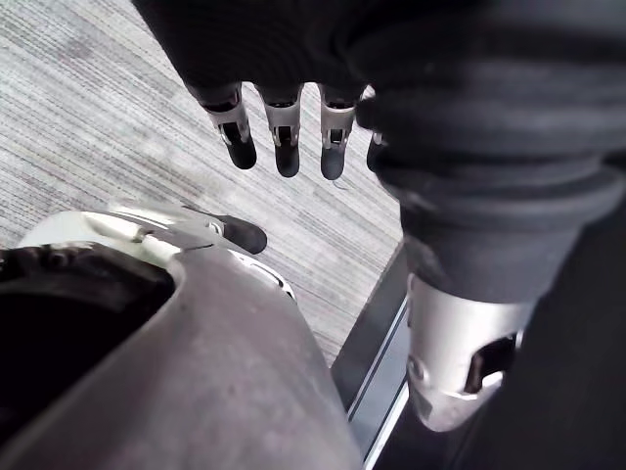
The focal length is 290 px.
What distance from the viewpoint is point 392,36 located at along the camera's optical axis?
0.051 metres

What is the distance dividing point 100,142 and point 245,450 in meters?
0.603

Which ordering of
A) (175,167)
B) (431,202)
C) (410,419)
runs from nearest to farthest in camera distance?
1. (431,202)
2. (175,167)
3. (410,419)

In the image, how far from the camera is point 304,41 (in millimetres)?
70

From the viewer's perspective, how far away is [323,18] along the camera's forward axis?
61 millimetres

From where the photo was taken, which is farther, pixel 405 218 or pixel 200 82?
pixel 200 82

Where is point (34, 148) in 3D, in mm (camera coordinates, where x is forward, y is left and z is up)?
(472, 460, 153)

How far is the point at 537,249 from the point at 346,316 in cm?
66.5

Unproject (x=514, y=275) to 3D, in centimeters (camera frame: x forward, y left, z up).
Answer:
(6.4, -4.1, -0.7)

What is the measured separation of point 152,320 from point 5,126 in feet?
2.005

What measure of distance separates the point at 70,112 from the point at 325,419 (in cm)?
62.9

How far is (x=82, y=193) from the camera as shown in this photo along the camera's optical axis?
0.501 m

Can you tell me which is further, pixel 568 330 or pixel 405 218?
pixel 568 330

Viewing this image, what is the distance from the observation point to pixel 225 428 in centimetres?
7.1

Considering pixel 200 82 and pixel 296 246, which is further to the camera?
pixel 296 246

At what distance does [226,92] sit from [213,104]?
0.048ft

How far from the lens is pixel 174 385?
0.239 ft

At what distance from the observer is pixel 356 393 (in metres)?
0.577

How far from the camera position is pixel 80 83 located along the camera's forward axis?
0.487 m

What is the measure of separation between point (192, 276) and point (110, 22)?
61.3 cm

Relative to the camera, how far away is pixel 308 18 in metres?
0.062

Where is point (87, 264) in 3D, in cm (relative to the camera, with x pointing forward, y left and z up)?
(11.6, 9.2, -0.8)

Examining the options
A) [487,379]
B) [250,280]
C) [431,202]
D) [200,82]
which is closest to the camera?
[431,202]
